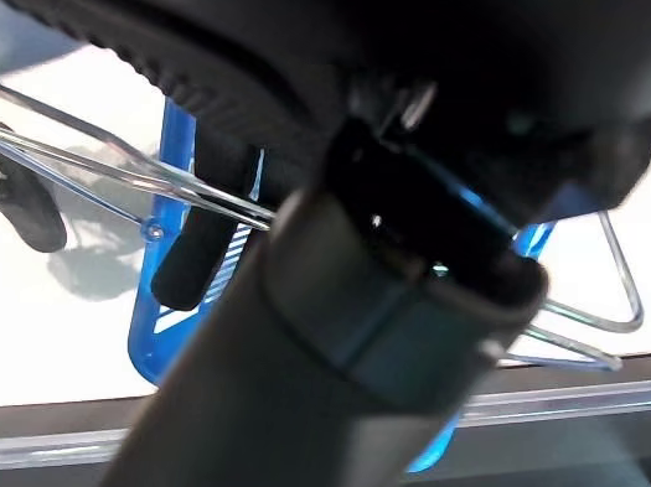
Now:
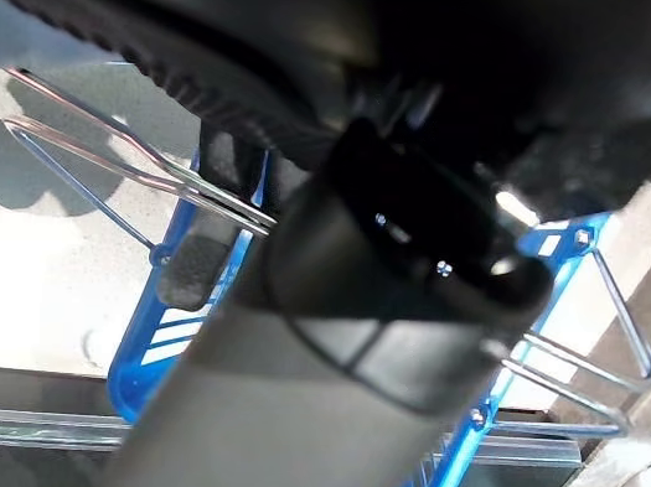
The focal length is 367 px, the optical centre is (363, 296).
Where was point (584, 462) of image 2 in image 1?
out of view
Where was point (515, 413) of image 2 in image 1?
[629, 359]
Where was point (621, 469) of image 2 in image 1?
out of view
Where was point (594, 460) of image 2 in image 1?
out of view
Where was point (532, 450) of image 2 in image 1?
out of view
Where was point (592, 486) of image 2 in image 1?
out of view
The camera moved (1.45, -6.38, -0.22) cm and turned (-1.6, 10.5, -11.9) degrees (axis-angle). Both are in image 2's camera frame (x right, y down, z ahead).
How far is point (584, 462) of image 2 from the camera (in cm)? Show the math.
Same point in image 1: out of view, so can't triangulate
Estimated depth ≈ 71.6 cm
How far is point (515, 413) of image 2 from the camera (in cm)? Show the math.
Same point in image 1: (629, 359)
Lens distortion: small
Corrected for the turn = (629, 359) rotated by (1.6, -10.5, 11.9) degrees = (522, 384)
Shift in y = 384 − 413 = -29 px
Pixels from centre = 384 − 296 = 88 px
Depth = (focal length × move down − pixels from centre × move ahead) ÷ shift = (367 × (-6.38) − 88 × (-0.22)) ÷ (-29) = (-2341.46 − (-19.36)) ÷ (-29) = -2322.1 ÷ (-29) = 80.1 cm
